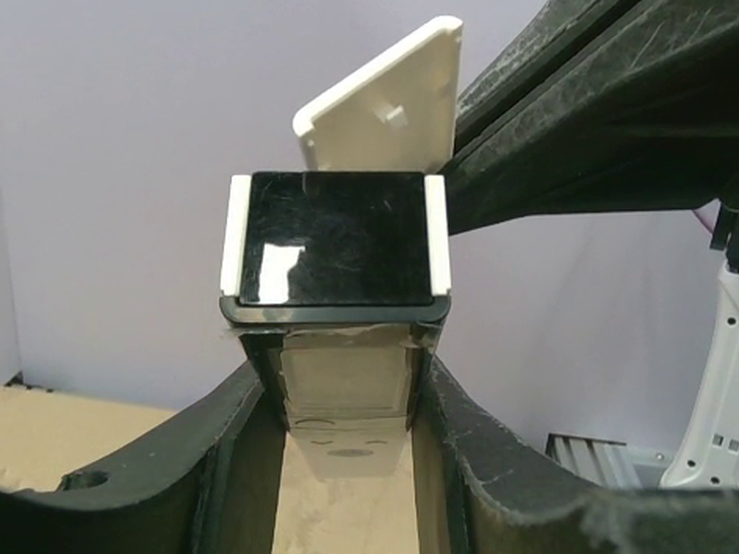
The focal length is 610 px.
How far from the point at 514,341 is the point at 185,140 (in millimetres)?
468

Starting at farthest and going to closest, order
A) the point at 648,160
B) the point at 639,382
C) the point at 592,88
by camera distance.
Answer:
the point at 639,382, the point at 648,160, the point at 592,88

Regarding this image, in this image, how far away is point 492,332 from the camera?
75.4cm

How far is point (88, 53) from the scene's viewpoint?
708 mm

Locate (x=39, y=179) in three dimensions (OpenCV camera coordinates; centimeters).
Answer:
(-41.6, -12.4, 77.2)

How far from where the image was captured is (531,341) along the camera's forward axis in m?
0.75

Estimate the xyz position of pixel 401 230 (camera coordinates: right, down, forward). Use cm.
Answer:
(0.4, -0.6, 8.1)

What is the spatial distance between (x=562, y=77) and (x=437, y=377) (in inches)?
2.43

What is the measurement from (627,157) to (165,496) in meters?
0.11

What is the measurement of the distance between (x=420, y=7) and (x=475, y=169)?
591 mm

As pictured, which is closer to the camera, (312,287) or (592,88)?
(312,287)

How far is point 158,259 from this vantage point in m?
0.79

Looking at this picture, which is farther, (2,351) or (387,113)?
(2,351)

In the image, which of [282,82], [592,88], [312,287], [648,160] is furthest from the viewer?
[282,82]

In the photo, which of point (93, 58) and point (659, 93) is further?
point (93, 58)

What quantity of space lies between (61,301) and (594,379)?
705mm

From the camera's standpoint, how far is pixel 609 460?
29.54 inches

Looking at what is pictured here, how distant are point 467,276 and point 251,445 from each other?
64.4 cm

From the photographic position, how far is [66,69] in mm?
718

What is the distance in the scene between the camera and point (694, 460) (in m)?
0.45

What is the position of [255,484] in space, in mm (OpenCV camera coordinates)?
(-20, 37, 111)

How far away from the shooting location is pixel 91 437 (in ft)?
2.39

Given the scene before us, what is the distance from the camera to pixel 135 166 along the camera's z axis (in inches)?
29.44
